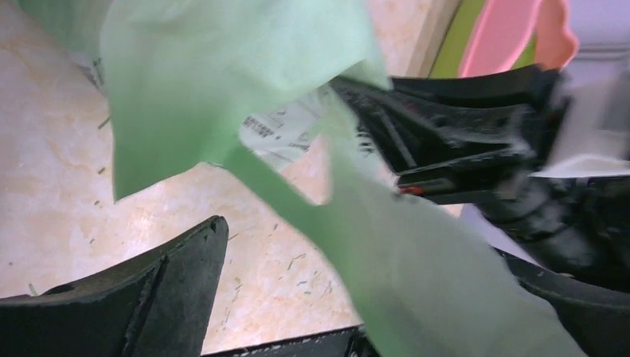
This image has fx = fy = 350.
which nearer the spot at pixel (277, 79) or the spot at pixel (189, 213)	The spot at pixel (277, 79).
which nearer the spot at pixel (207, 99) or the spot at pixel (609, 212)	The spot at pixel (207, 99).
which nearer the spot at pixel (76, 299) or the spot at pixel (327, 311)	The spot at pixel (76, 299).
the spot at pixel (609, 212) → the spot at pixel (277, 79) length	7.8 inches.
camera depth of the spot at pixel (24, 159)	9.9 inches.
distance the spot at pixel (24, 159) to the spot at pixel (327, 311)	17.7 inches.
